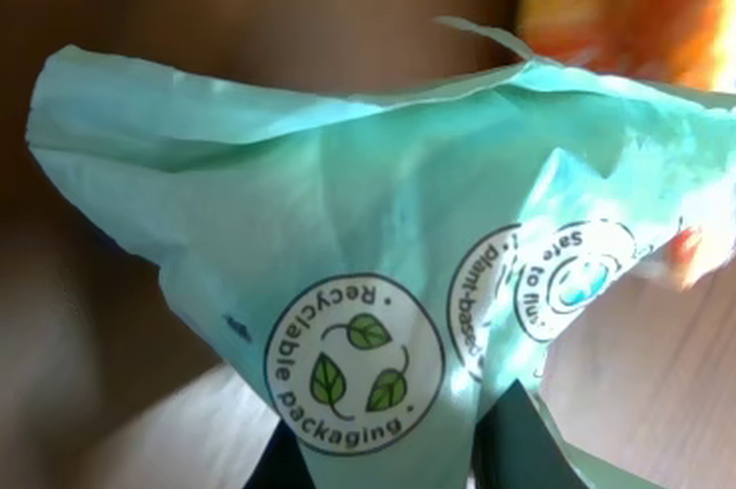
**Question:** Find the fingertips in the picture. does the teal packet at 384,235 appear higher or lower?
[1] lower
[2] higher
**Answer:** [2]

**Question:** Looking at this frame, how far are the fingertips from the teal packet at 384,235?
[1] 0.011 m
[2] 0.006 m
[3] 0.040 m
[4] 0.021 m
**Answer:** [3]

